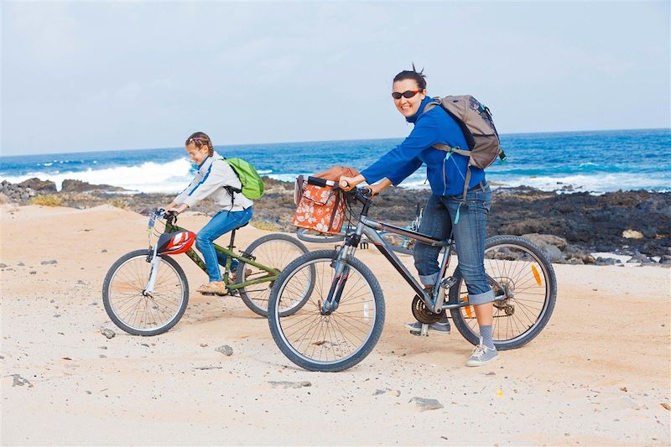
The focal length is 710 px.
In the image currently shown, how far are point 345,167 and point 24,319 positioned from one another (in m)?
3.90

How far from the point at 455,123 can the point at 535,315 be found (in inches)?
92.5

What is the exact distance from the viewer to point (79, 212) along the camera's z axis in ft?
49.3

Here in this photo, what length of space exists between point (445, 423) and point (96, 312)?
182 inches

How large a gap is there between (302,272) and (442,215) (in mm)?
1664

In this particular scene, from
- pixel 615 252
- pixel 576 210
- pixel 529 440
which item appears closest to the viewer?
pixel 529 440

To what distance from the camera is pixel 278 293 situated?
5.41 meters

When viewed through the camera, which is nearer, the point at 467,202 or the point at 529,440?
the point at 529,440

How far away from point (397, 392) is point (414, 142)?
5.85 ft

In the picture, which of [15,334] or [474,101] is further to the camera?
[15,334]

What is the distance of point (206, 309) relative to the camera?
788cm

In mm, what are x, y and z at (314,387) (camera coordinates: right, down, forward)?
(-153, 1173, 5051)

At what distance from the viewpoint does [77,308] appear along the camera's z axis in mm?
7840

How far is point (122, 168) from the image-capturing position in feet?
213

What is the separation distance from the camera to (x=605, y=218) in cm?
1962

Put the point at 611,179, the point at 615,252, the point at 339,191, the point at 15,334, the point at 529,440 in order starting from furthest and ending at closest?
the point at 611,179, the point at 615,252, the point at 15,334, the point at 339,191, the point at 529,440

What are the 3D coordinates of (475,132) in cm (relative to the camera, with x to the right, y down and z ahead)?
(103, -67, 522)

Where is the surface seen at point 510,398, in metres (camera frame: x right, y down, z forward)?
(1.20, 1.20, 4.85)

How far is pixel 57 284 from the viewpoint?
901 cm

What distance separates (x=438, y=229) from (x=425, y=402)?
1596mm

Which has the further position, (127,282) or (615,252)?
(615,252)

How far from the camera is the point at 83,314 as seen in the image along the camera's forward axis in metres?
7.57

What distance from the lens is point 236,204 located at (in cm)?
700
